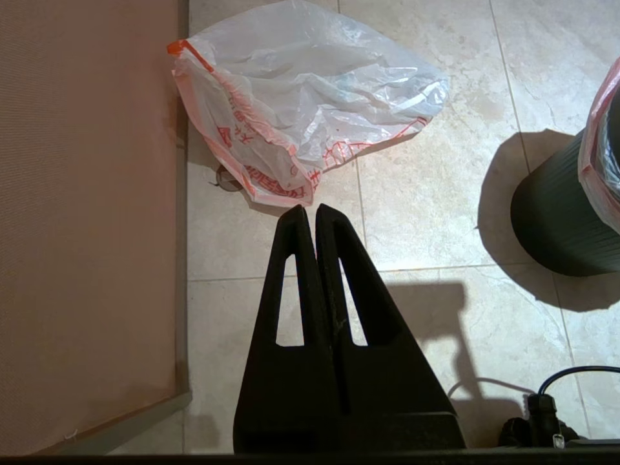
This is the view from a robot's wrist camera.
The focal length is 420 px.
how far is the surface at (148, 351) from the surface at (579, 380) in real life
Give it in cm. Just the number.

65.4

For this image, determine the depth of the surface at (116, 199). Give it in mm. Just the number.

427

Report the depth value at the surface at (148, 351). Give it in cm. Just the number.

50.6

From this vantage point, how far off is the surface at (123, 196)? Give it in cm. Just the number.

44.2

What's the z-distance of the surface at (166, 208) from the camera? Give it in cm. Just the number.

59.3

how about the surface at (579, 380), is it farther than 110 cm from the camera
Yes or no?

no

